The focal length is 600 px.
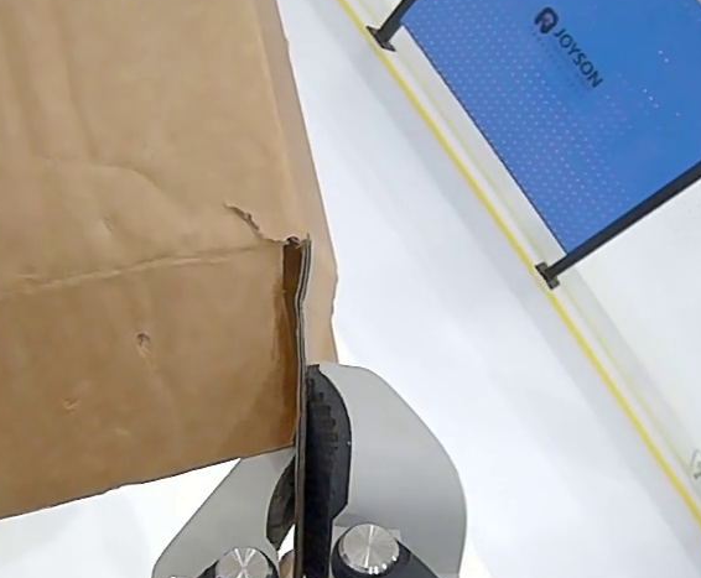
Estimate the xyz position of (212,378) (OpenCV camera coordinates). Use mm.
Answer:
(-28, 17, 110)

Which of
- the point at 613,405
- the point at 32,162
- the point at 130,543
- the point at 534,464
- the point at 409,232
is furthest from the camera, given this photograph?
the point at 613,405

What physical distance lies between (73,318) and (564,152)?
274.6cm

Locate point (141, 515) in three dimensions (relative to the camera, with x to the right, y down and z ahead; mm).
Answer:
(-118, 122, 301)

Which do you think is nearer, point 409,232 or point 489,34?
point 409,232

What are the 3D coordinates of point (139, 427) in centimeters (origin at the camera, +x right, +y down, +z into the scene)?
(-4.2, 2.7, 10.9)

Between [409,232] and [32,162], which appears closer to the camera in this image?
[32,162]

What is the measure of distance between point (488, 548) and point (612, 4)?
2.061m

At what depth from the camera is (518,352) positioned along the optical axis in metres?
2.223

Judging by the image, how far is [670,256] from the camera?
256.1 centimetres

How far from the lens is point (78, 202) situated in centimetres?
10.2

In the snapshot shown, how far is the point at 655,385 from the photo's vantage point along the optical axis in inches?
106.48

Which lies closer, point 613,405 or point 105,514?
point 105,514

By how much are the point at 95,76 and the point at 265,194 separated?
0.109ft

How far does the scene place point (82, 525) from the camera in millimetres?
278

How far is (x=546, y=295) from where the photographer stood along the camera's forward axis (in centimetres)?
267.3

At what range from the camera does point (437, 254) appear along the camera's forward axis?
221.0 centimetres

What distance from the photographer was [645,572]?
1.973m

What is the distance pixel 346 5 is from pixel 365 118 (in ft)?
2.170

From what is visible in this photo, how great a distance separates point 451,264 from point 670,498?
55.24 inches

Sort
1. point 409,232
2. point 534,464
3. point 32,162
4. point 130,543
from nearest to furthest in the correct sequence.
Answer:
point 32,162 < point 130,543 < point 534,464 < point 409,232

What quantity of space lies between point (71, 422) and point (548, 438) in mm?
2108

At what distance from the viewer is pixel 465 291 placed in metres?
2.197
